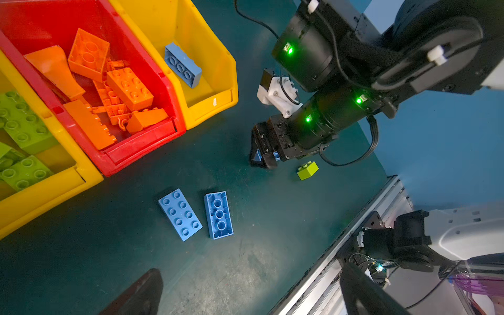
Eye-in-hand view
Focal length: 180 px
After a 180-degree roll of the camera about its lens axis, is the blue brick at (174, 204) pictured to the right or left of the lime green lego at (308, 168)? right
If the camera pans steadily, which direction, right or left, makes the yellow bin at (163, 22) drop out of view soonest? right
To help a person at the camera spot the blue brick at (174, 204), should I tell them it's right or left of the lime green lego at (308, 168)? left
To hold on to the yellow bin at (163, 22) for as long as possible while panning, which way should the camera go, right or left? left
If the camera may only move in a straight line, which of the blue brick at (174, 204) or the lime green lego at (308, 168) is the shorter trip to bump? the blue brick
